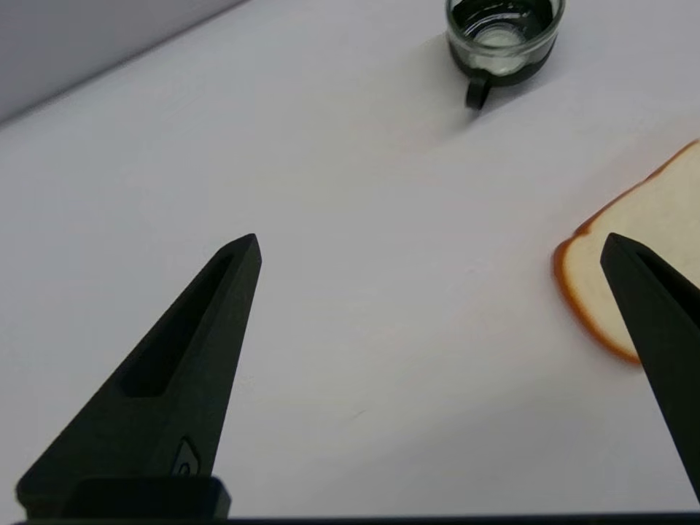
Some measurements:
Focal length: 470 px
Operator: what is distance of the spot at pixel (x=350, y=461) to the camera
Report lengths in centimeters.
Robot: 30.9
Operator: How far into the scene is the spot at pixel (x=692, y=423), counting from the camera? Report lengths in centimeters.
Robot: 8.1
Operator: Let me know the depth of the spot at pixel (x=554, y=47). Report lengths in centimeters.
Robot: 33.4
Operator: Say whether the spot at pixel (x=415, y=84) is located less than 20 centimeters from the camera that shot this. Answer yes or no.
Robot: No
